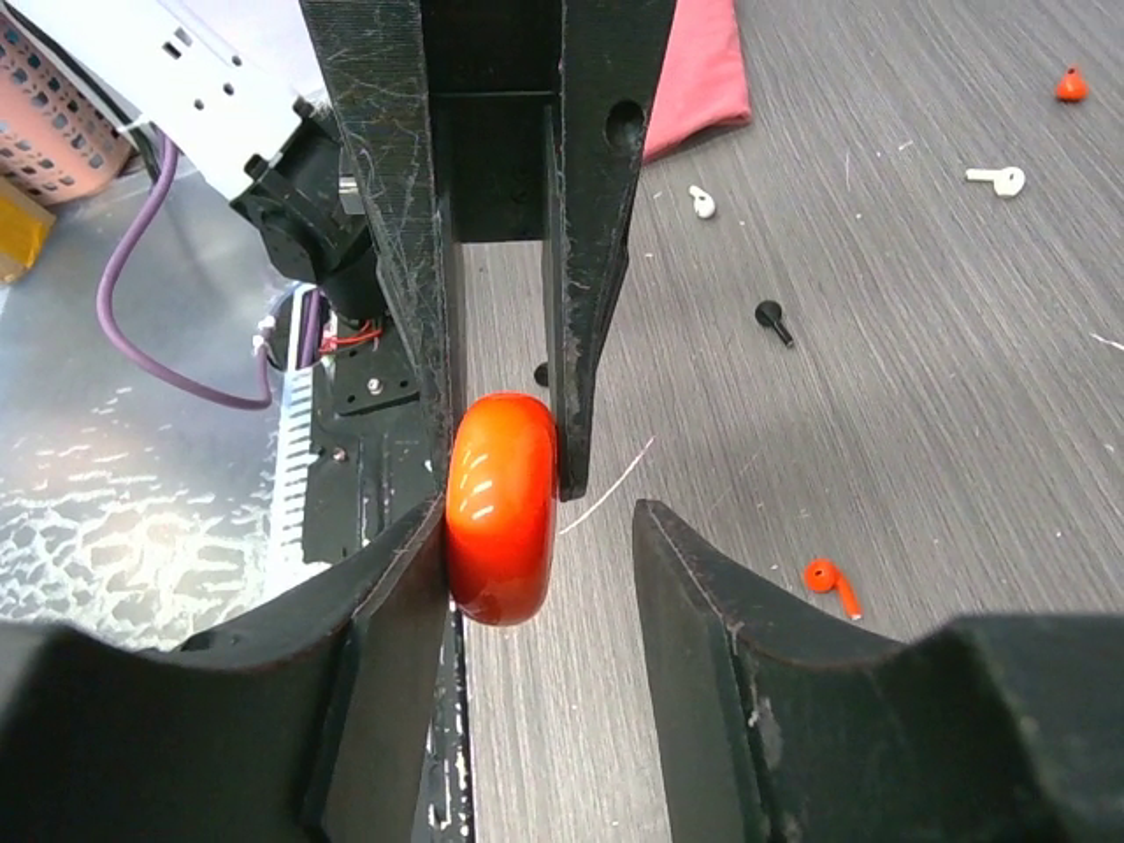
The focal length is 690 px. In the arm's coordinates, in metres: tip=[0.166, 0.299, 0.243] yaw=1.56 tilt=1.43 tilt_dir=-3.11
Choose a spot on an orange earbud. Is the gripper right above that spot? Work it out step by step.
Orange earbud: pixel (821, 575)
Spot straight below the gripper: (542, 511)
Error right in the picture: about 0.084 m
Error up in the picture: about 0.054 m (measured parallel to the ground, though from here the point appears below the landing spot)
Picture right, in the arm's axes = (cos(yaw), sin(yaw)) = (cos(1.56), sin(1.56)) = (0.011, 1.000)
Picture up, in the arm's axes = (-sin(yaw), cos(yaw)) = (-1.000, 0.011)
Move = error right * picture right + error up * picture up = 0.084 * (0.011, 1.000) + 0.054 * (-1.000, 0.011) = (-0.053, 0.085) m
New position = tip + move = (0.166, 0.299) + (-0.053, 0.085) = (0.113, 0.384) m
Length of the move = sqrt((-0.053)^2 + 0.085^2) = 0.100 m
Lined up (within 0.02 m)? 0.100 >= 0.02, so no
